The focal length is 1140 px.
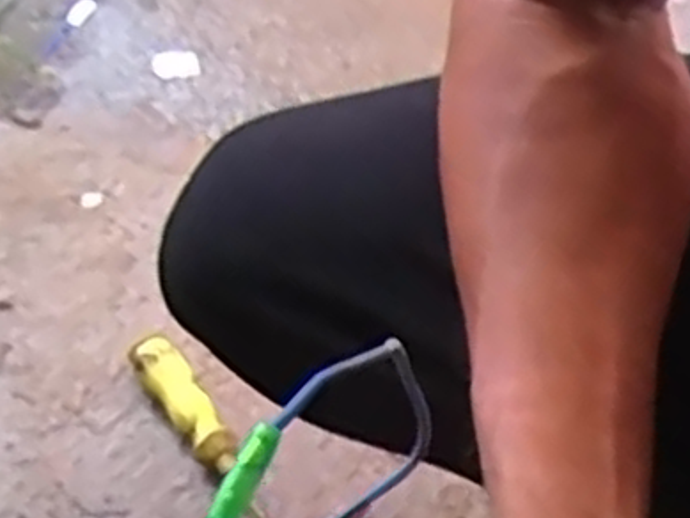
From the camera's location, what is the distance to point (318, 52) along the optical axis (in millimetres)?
1341

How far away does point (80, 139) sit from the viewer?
99.1cm

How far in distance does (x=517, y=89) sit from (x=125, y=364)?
472 mm

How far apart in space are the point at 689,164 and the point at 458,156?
0.085m

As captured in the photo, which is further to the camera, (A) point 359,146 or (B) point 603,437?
(A) point 359,146

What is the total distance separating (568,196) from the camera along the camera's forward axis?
384 millimetres

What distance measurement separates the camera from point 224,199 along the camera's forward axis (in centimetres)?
50.1

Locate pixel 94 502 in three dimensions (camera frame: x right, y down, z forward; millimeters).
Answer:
(-153, 149, 721)

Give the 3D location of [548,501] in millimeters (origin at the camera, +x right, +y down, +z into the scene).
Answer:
(62, 73, 349)

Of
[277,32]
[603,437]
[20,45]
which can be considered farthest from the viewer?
[20,45]

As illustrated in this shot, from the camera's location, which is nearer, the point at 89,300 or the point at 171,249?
the point at 171,249

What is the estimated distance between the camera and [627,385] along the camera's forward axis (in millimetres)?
375

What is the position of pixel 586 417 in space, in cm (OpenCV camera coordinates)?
(7.7, 5.1, 36.5)

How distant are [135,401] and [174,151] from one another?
0.292 meters

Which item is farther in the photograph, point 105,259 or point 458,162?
point 105,259

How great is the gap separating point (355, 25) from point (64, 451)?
0.773 metres

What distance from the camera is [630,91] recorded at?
39.7cm

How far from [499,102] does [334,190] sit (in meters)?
0.120

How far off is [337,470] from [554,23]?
1.341 feet

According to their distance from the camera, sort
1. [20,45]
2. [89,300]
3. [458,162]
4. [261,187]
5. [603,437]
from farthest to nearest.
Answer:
1. [20,45]
2. [89,300]
3. [261,187]
4. [458,162]
5. [603,437]

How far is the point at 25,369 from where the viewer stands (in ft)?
2.597

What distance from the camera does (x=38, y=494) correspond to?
0.727m

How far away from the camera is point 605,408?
36.9cm
